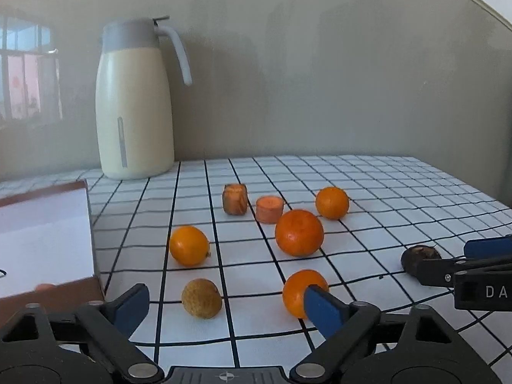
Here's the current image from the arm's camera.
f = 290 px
Q1. First claim: the cream jug is nearer the camera than the small brown round fruit at pixel <201, 297>. Second claim: the small brown round fruit at pixel <201, 297> is nearer the camera than the cream jug. Which is true, the first claim or the second claim?
A1. The second claim

Q2. If this photo were flipped upside down, would the cream jug appear below the small brown round fruit at pixel <201, 297>?
A2. Yes

Q3. If the image were rotated by two quarter turns, would the cream jug sit on the right or left?
A3. Right

Q4. Towing the small brown round fruit at pixel <201, 297> and the cream jug away from the lens together, is the small brown round fruit at pixel <201, 297> the trailing one?
A4. Yes

